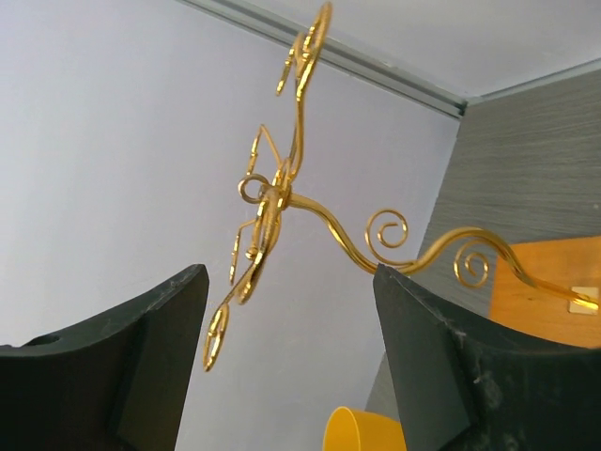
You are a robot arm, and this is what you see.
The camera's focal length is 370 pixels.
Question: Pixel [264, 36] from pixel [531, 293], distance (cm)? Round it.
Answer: Roughly 52 cm.

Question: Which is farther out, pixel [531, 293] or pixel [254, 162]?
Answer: Pixel [254, 162].

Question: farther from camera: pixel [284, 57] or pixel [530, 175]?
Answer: Pixel [284, 57].

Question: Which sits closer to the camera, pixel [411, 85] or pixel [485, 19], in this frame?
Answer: Pixel [485, 19].

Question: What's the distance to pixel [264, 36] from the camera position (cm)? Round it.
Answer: Roughly 58 cm.

